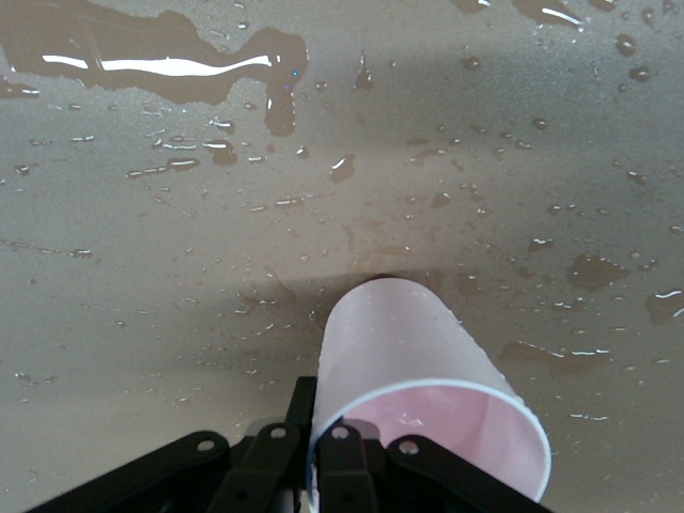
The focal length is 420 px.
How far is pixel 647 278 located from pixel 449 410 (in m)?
0.112

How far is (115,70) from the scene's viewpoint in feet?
0.522

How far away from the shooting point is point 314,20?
0.499 ft

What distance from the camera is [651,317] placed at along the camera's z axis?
0.200m

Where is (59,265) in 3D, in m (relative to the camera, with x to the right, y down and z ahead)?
(-0.133, 0.002, 0.191)

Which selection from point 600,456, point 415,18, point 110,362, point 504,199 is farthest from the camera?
point 600,456

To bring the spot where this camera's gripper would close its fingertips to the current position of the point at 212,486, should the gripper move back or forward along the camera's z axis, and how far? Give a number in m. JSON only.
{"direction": "back", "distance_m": 0.057}

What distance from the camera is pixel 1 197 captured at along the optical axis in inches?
7.04

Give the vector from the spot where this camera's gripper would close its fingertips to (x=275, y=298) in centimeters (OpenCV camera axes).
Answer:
(-2.3, -4.4, 3.3)

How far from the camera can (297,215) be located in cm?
18.1

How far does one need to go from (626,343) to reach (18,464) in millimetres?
342

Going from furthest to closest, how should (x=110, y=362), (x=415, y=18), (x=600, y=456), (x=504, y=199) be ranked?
(x=600, y=456)
(x=110, y=362)
(x=504, y=199)
(x=415, y=18)

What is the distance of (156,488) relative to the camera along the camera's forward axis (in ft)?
0.311

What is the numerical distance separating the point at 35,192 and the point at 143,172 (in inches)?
1.95

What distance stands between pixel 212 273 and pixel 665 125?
202 millimetres

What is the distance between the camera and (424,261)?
7.45 inches

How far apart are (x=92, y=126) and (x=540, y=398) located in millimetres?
249

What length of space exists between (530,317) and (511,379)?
0.037 m

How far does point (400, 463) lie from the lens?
105 millimetres

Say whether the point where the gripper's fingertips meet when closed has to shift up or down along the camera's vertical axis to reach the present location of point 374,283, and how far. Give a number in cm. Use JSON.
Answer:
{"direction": "up", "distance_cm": 5.2}

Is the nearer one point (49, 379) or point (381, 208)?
point (381, 208)

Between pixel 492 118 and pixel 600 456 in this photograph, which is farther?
pixel 600 456

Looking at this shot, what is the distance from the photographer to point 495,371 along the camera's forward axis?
0.132m

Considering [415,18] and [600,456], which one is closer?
[415,18]

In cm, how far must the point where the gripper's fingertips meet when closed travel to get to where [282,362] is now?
5.3

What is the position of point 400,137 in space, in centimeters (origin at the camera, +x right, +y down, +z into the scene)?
(2.2, -5.0, 16.8)

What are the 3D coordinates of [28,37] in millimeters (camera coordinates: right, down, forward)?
(-119, -84, 155)
